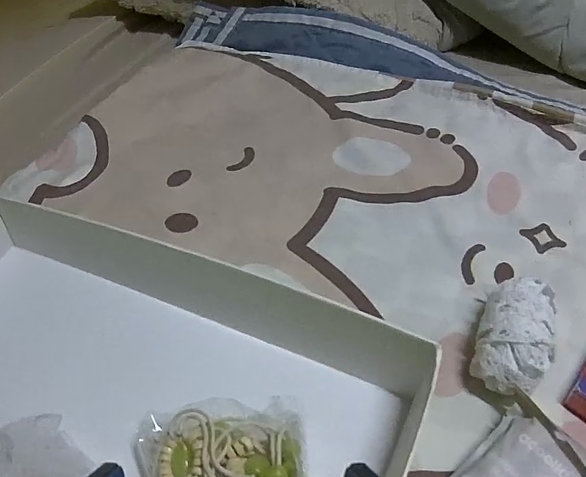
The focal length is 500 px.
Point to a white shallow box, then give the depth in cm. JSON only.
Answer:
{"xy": [201, 278], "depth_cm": 28.5}

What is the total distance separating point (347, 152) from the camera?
0.427 metres

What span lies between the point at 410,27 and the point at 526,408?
45.9 centimetres

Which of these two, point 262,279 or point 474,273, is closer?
point 262,279

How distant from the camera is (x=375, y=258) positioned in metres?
0.349

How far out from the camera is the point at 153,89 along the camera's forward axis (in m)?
0.480

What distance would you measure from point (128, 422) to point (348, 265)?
6.96 inches

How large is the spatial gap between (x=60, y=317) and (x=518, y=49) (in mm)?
659

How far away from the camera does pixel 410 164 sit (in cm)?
41.4

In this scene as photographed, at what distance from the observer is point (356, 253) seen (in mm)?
352

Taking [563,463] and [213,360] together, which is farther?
[213,360]

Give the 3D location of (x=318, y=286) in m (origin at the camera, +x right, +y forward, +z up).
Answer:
(0.017, 0.331, -0.031)

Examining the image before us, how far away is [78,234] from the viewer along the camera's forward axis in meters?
0.310

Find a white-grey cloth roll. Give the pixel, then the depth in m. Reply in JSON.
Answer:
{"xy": [515, 339], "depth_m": 0.253}

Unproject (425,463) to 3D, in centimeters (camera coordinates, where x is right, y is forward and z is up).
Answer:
(7.1, 23.6, -11.2)

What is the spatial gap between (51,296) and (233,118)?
23.6 centimetres

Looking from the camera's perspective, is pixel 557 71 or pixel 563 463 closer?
pixel 563 463

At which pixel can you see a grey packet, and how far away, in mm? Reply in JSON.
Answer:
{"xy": [532, 474], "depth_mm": 204}

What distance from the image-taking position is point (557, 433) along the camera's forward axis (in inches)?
8.63

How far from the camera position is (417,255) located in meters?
0.349
